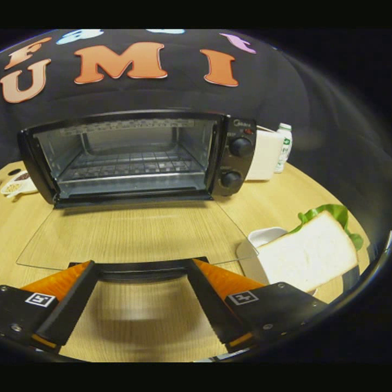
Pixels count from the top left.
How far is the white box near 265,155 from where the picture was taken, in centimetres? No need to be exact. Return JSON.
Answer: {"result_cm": 40}
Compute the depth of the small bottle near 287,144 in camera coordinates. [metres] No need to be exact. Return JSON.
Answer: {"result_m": 0.47}
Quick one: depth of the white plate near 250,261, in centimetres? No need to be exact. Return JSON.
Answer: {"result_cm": 21}
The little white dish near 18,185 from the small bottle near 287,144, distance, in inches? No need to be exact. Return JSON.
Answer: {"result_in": 31}
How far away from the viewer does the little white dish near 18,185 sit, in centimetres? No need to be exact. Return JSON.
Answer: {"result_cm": 31}
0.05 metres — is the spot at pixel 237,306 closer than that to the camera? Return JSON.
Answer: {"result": false}
